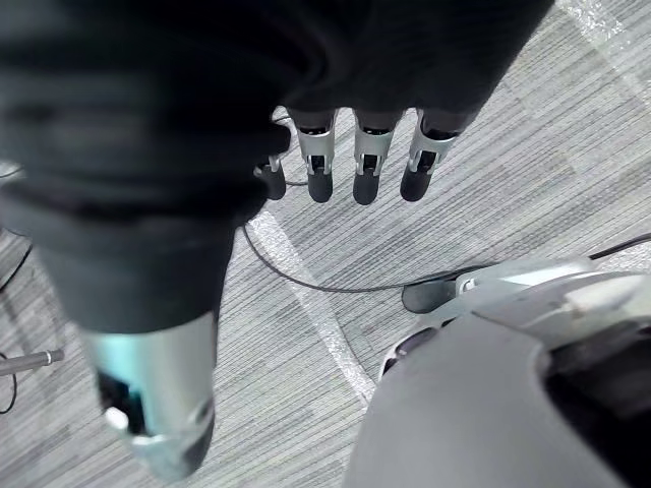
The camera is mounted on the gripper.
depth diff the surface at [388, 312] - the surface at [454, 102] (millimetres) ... 512
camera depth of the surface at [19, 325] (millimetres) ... 807
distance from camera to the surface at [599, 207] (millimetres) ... 508
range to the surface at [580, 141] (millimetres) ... 514
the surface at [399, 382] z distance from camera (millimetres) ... 117
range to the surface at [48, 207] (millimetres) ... 47
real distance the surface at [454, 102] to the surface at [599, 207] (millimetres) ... 608
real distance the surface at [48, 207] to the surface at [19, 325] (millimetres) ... 1084
